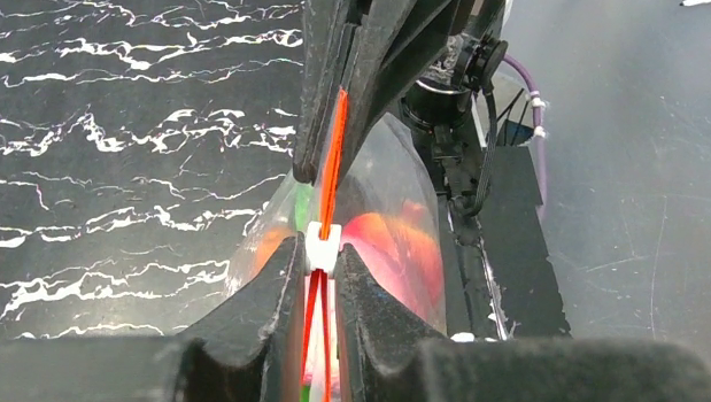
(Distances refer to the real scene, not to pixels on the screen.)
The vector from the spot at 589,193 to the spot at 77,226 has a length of 47 centimetres.
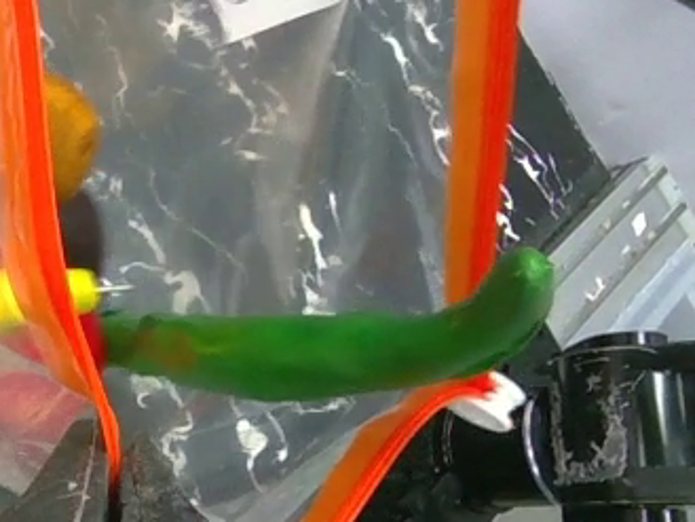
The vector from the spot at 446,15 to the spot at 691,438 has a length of 31 centimetres.
